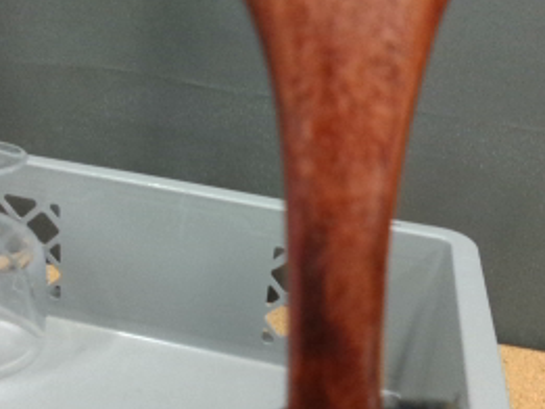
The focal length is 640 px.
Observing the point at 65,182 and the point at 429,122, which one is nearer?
the point at 65,182

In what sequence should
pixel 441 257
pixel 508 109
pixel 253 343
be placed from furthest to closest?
1. pixel 508 109
2. pixel 253 343
3. pixel 441 257

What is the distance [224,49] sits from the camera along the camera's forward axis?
1.738 ft

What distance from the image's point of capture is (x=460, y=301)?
12.56 inches

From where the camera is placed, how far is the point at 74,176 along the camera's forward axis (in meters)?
0.43

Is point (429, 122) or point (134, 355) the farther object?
point (429, 122)

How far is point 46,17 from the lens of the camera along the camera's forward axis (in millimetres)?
549

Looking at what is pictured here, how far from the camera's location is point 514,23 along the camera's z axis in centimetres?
49.5

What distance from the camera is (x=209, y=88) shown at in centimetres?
54.4

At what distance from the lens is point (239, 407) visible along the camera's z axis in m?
0.40

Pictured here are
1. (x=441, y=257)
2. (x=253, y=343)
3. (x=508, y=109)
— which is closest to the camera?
(x=441, y=257)

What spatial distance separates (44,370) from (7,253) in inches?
3.23

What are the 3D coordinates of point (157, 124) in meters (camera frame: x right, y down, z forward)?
(-0.101, -0.071, 0.564)

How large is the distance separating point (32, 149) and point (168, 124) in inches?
5.39

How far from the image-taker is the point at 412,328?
41.0 centimetres

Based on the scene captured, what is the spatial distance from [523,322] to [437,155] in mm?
177

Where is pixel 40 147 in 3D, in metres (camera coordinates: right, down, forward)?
(-0.215, -0.053, 0.594)

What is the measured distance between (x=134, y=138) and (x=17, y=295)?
0.21 m

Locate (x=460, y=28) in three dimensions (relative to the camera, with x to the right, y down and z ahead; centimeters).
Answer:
(14.7, -13.8, 50.3)

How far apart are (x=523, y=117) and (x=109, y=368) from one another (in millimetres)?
370

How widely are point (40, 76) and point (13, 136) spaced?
67mm

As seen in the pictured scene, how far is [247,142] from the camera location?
55.5 cm

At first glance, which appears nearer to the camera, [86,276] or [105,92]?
[86,276]
